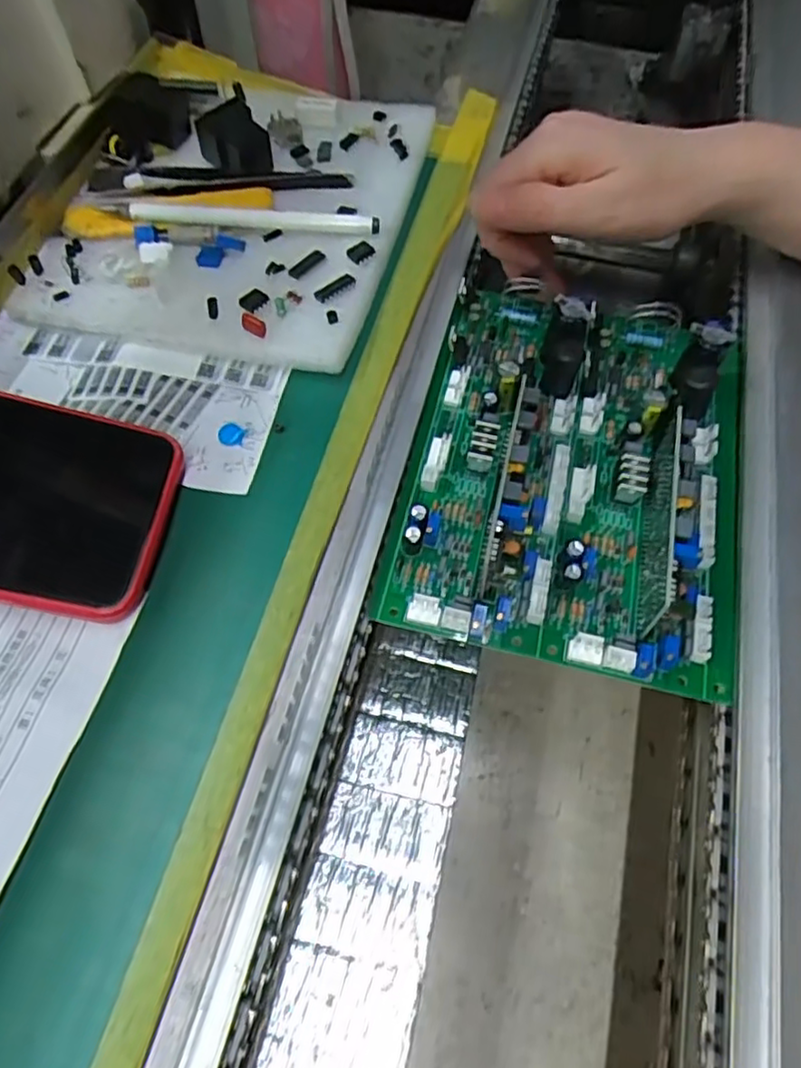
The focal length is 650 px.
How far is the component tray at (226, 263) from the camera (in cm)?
31.6
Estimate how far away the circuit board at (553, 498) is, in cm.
26.5
